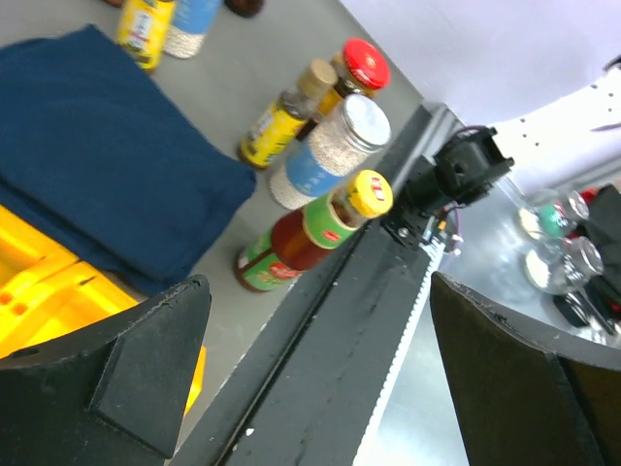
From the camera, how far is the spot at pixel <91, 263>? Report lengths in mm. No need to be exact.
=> Estimated at 300 mm.
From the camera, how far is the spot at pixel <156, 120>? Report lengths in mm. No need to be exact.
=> Estimated at 355 mm.
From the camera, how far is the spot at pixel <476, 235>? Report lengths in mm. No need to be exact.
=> Estimated at 683 mm.
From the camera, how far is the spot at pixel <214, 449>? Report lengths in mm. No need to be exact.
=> Estimated at 326 mm.
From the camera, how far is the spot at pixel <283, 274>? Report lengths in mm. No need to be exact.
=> Estimated at 343 mm.
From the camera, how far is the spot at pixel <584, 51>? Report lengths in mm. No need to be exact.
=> Estimated at 641 mm.
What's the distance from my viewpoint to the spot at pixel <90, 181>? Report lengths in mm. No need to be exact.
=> Estimated at 304 mm.
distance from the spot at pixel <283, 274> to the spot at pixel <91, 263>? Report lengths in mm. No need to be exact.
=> The distance is about 156 mm.
